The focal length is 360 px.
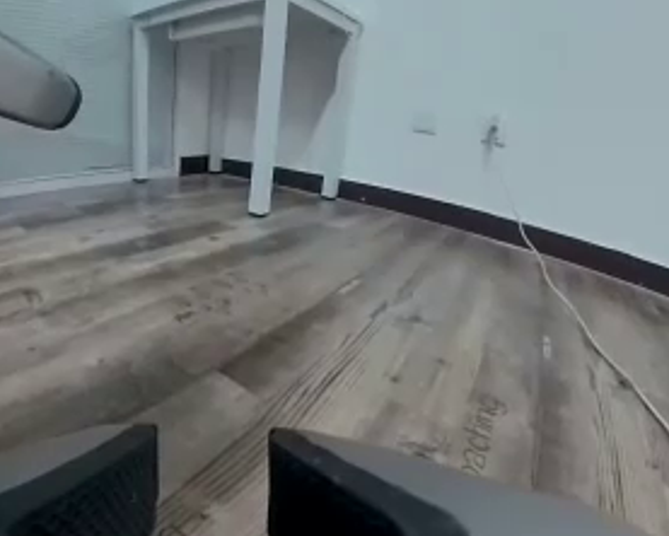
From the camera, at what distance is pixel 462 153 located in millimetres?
1369

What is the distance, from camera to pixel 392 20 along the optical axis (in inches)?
51.49

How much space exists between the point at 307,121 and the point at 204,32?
2.020ft

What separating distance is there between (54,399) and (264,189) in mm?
922

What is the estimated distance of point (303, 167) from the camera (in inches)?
65.83

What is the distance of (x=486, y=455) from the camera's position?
1.369ft

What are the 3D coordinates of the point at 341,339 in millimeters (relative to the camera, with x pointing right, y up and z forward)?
(13, -112, 586)

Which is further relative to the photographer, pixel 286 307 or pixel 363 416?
pixel 286 307

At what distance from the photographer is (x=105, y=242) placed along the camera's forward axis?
745 millimetres

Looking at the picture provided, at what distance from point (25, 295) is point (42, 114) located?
0.572 metres

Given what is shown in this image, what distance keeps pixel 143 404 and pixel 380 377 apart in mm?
314

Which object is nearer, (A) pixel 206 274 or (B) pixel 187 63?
(A) pixel 206 274

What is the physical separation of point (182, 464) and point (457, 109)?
4.634 feet

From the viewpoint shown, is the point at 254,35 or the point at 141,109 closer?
the point at 254,35

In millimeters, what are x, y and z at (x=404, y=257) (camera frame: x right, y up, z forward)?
(189, 29, 1019)

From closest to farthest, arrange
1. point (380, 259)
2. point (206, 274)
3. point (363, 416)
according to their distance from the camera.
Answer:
point (363, 416) → point (206, 274) → point (380, 259)

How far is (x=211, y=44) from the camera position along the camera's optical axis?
1368 millimetres

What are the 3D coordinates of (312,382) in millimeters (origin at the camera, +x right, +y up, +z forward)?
(-24, -150, 474)

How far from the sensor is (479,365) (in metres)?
0.593

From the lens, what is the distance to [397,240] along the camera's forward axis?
45.83 inches

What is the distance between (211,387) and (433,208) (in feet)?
4.060

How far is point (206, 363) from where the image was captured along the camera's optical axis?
45.5cm

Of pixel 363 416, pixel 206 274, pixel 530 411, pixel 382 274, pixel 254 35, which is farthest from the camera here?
pixel 254 35
